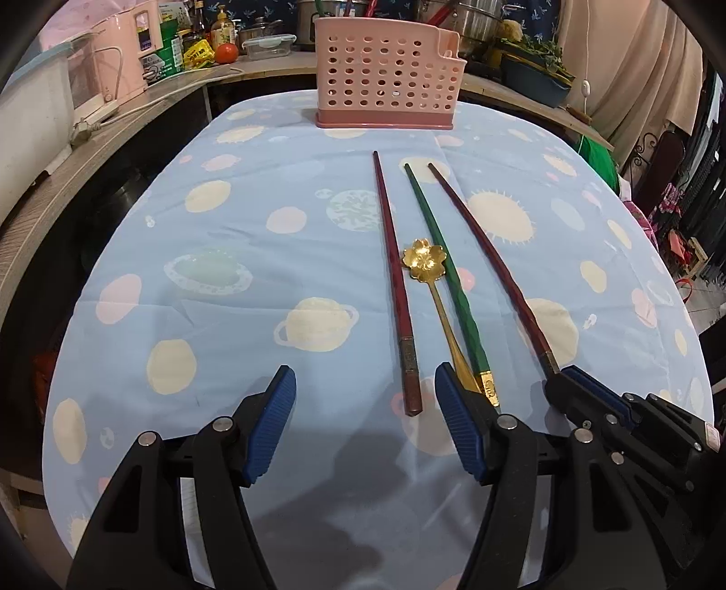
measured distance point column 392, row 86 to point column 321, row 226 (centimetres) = 22.0
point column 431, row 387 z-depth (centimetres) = 13.3
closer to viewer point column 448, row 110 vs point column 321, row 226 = point column 321, row 226
